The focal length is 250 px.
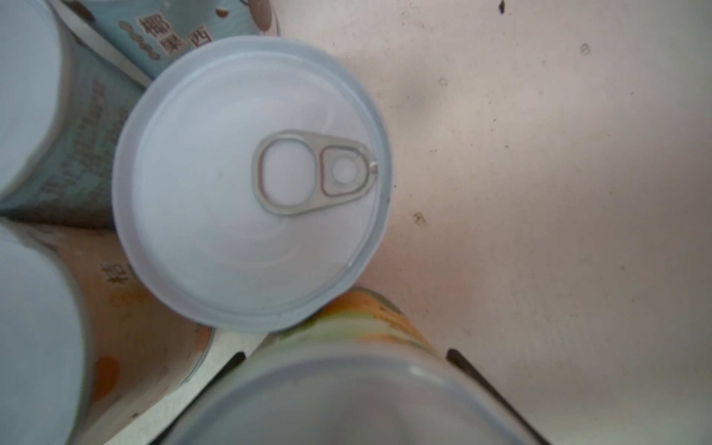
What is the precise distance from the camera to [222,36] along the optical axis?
0.323ft

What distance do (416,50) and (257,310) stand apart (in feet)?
0.47

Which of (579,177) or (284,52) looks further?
(579,177)

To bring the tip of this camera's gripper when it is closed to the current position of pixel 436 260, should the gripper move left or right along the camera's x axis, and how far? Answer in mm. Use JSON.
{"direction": "right", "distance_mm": 48}

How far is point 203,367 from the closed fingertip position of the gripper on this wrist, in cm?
6.9

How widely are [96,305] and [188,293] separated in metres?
0.03

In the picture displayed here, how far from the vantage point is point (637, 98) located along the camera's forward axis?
0.13m

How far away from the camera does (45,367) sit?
63mm

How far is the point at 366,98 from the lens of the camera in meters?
0.07

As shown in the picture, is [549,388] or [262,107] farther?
[549,388]

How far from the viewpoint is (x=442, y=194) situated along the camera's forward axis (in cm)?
12.6

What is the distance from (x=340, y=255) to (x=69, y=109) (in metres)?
0.09

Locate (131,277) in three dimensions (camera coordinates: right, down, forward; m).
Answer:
(-0.067, 0.017, 0.080)

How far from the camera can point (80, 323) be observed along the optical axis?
0.208 feet

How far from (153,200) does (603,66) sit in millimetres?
212

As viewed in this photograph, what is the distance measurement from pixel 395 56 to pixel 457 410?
0.15 m

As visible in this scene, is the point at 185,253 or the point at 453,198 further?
the point at 453,198

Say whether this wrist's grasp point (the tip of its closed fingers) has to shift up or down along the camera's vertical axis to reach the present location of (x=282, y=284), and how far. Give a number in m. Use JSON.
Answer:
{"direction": "up", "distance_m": 0.035}

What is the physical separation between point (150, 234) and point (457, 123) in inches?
5.43

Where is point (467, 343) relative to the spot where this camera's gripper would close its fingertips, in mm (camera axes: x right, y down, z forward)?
(62, 4, 25)

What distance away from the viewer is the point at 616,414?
4.52 inches

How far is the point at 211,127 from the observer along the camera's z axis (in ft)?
0.23

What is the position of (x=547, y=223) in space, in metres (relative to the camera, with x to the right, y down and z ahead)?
(0.103, 0.001, 0.124)

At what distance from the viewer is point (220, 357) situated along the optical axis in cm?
11.8

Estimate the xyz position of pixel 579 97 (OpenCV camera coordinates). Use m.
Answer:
(0.125, -0.061, 0.130)
